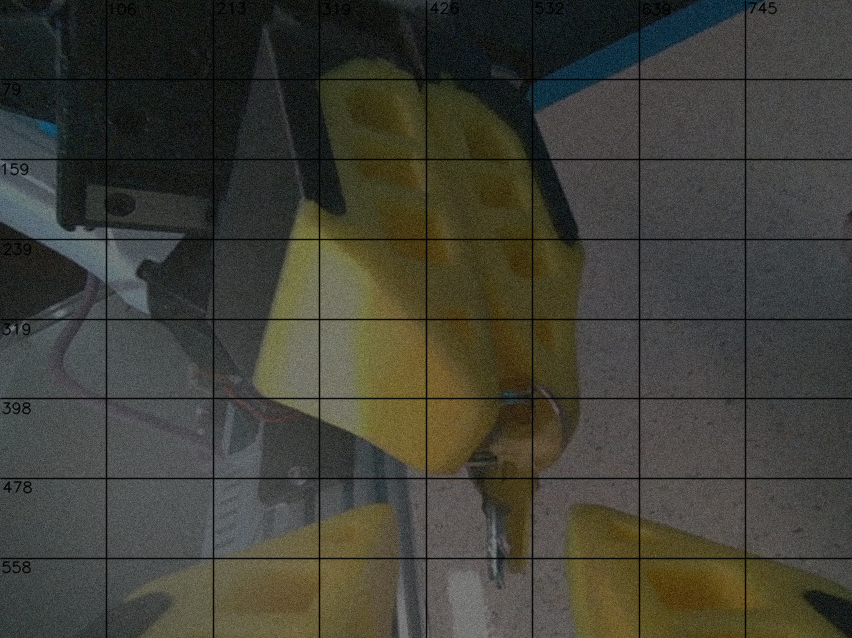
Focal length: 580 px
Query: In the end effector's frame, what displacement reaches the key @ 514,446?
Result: Right 0.00 meters, up 0.02 meters and back 0.00 meters
